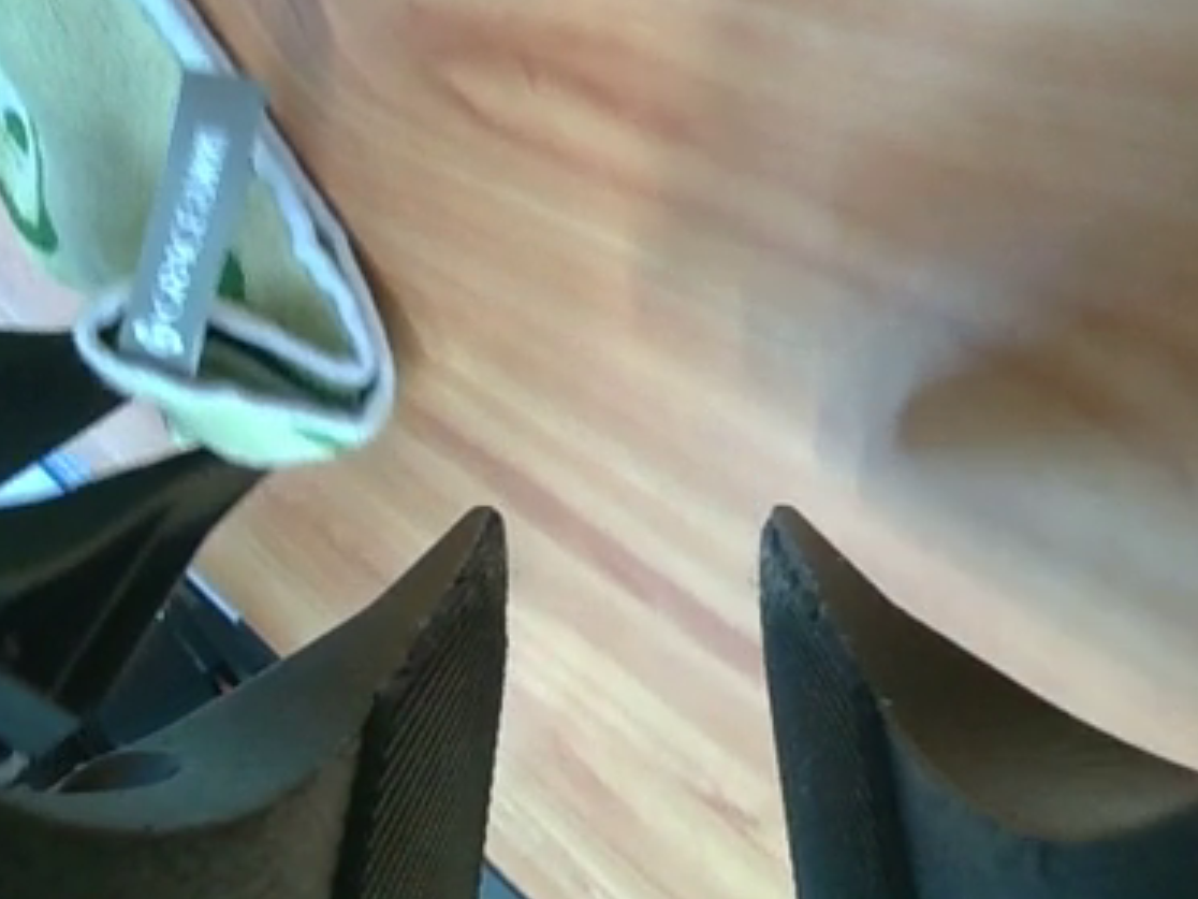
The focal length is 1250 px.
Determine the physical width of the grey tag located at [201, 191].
12 mm.
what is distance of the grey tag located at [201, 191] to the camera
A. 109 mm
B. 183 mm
B
